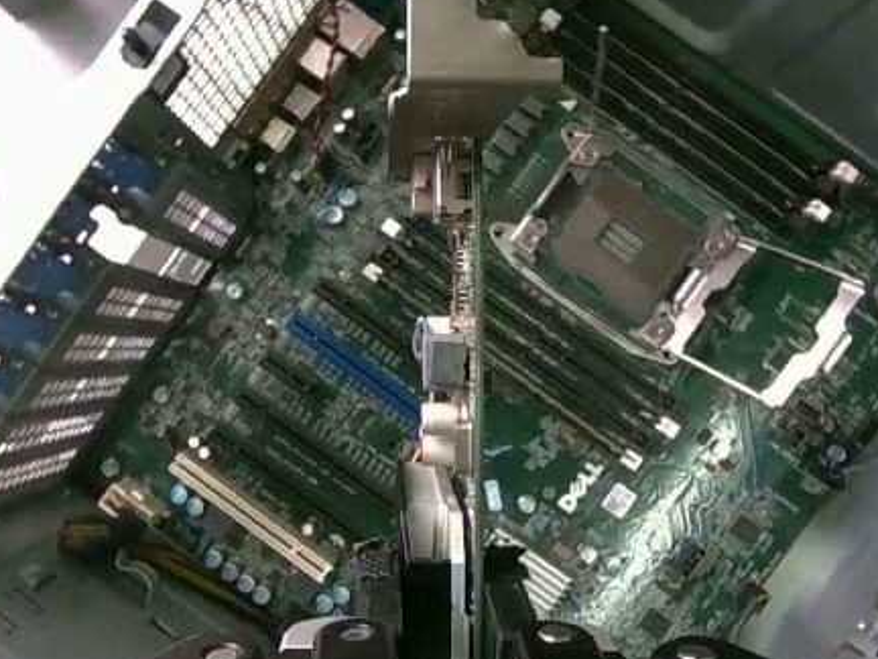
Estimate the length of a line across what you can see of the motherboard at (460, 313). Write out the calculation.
Actual span ≈ 30.8 cm
Edge pixels: (226, 140), (783, 553)
Span in pixels = √((783 - 226)² + (553 - 140)²) = 693 px
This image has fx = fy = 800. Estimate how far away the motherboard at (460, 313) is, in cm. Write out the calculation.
Depth = focal length · actual span / span in pixels = 800 · 30.8 / 693 = 35.6 cm
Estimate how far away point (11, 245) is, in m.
0.221
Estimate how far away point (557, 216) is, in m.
0.363
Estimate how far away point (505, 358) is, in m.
0.363
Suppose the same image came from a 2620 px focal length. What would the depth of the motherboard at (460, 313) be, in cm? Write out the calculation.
Depth = focal length · actual span / span in pixels = 2620 · 30.8 / 693 = 116.4 cm
